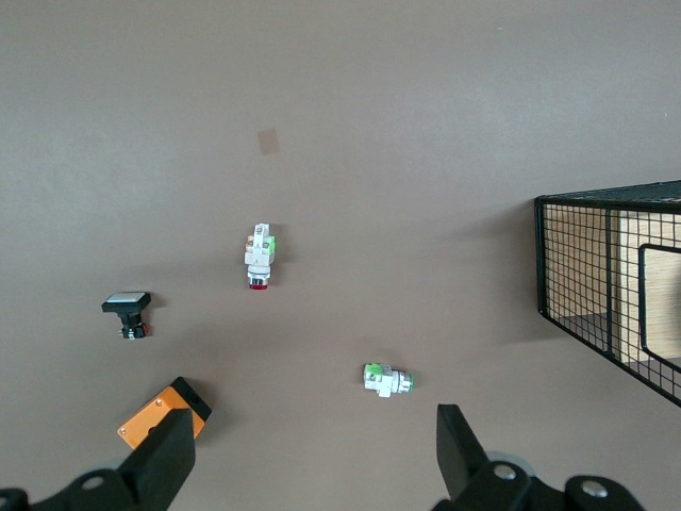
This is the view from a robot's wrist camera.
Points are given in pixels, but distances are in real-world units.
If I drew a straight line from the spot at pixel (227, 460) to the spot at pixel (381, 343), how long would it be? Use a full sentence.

The spot at pixel (227, 460) and the spot at pixel (381, 343) are 28.7 cm apart.

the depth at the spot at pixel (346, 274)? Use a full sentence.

In this image, the depth of the spot at pixel (346, 274) is roughly 54.8 cm.

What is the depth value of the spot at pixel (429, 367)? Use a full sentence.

The distance between the lens and the spot at pixel (429, 367) is 56.9 cm.

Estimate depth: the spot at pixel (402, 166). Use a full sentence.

The spot at pixel (402, 166) has a depth from the camera of 52.2 cm.

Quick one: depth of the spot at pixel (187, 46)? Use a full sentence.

Measured from the camera, the spot at pixel (187, 46) is 50.1 cm away.

